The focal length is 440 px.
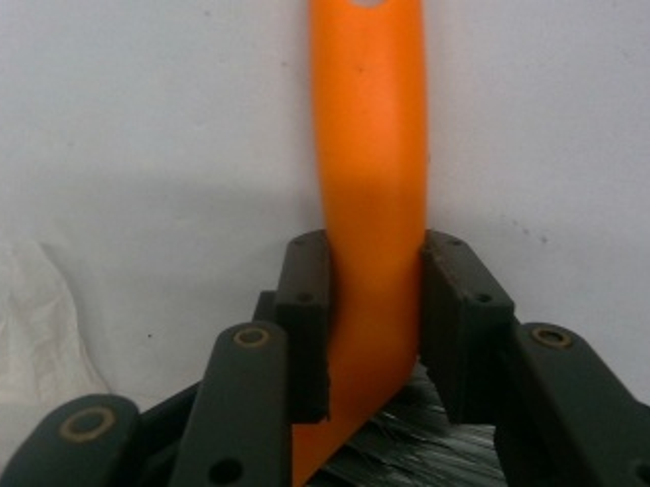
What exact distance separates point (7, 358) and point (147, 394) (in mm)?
32

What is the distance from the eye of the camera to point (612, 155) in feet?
0.343

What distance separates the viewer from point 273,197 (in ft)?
0.353

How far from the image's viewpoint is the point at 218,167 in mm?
107

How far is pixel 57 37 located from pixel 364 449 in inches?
4.68

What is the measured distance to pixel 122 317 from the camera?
0.365ft

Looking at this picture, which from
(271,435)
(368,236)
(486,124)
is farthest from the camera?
(486,124)

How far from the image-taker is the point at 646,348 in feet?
0.355

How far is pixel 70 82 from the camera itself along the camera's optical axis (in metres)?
0.107

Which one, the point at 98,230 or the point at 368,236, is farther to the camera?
the point at 98,230

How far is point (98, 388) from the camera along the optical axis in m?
0.110

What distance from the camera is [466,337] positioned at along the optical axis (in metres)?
0.071

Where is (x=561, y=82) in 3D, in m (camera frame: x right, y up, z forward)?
(0.056, 0.038, 0.103)

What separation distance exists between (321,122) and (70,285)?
0.248 ft

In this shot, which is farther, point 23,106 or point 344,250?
point 23,106

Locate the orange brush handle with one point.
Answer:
[370,153]

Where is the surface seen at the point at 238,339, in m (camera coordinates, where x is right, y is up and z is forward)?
(-0.013, -0.015, 0.069)
